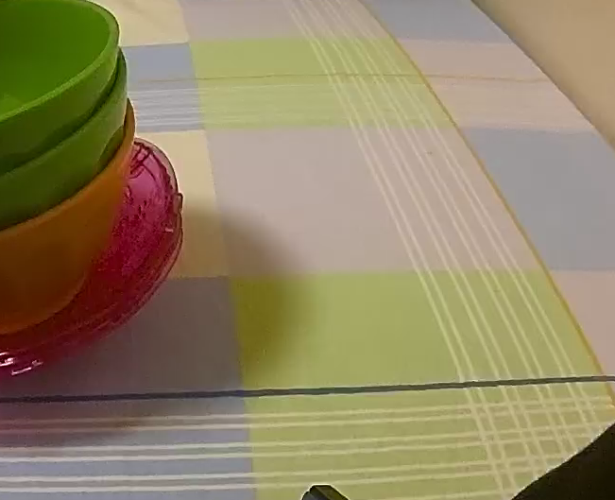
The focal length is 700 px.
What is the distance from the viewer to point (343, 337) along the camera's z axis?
1.097 feet

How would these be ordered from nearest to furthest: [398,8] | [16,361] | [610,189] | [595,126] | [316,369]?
[16,361] < [316,369] < [610,189] < [595,126] < [398,8]

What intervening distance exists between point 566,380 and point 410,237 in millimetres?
120

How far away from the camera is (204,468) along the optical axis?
273 millimetres

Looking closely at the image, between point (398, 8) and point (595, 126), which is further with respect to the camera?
point (398, 8)

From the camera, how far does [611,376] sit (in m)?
0.33

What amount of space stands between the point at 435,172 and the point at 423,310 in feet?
0.42

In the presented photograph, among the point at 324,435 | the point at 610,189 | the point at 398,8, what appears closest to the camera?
the point at 324,435

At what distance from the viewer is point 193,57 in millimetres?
562

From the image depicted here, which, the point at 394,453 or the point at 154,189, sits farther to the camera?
the point at 154,189

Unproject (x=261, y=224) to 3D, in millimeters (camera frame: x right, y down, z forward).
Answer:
(-26, -14, 397)

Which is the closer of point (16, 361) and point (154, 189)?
point (16, 361)

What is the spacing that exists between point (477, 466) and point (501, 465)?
1.1 cm

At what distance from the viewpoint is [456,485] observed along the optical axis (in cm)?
27.6

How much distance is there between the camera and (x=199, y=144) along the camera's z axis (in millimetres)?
458

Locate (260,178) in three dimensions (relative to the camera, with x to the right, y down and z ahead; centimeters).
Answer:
(-2.8, -4.4, 43.2)

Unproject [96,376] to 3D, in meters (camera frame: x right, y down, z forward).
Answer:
(-0.094, 0.057, 0.304)

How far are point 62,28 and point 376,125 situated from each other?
24.7 centimetres

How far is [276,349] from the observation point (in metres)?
0.33

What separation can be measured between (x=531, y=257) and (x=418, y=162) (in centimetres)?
10.4

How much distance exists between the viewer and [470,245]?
396 mm

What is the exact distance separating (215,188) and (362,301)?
123mm

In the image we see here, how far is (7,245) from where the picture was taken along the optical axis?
9.39 inches
